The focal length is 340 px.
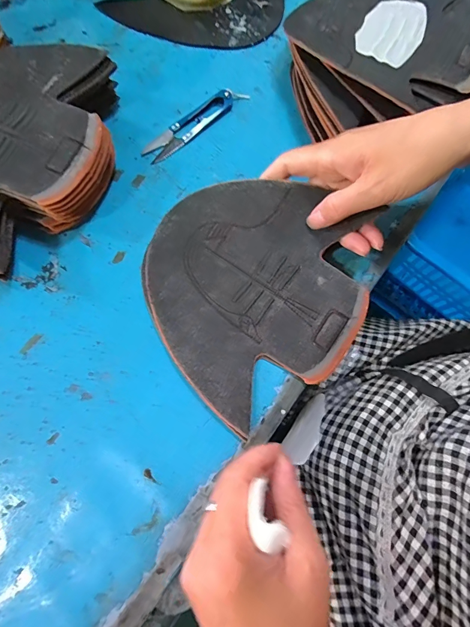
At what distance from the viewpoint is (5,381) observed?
0.843 ft

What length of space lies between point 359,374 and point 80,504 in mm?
268

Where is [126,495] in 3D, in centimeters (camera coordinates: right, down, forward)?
(-7.5, 12.7, 23.4)

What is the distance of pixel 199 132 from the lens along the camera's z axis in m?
0.327

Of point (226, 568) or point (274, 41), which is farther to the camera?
point (274, 41)

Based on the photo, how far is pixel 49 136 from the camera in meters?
0.267

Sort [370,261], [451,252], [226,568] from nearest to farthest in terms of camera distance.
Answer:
[226,568]
[370,261]
[451,252]

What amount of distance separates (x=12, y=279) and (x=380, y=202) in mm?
294

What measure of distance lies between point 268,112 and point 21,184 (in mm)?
238

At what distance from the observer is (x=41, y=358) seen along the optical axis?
0.859 feet

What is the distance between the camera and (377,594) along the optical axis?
250 millimetres

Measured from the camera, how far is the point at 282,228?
27.6 cm

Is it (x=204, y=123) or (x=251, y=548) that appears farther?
(x=204, y=123)

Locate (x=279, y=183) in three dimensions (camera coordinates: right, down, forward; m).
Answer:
(0.035, -0.104, 0.269)

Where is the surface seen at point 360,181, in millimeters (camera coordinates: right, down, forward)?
(86, -91, 231)

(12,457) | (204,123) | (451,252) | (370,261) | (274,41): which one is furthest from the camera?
(451,252)

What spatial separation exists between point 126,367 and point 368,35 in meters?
0.364

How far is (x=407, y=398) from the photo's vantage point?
0.293 meters

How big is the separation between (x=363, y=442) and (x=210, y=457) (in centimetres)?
13.1

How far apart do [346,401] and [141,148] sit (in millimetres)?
307

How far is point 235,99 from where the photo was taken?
33.7cm

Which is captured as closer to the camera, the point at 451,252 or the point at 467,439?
the point at 467,439

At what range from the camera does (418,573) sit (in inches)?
9.36
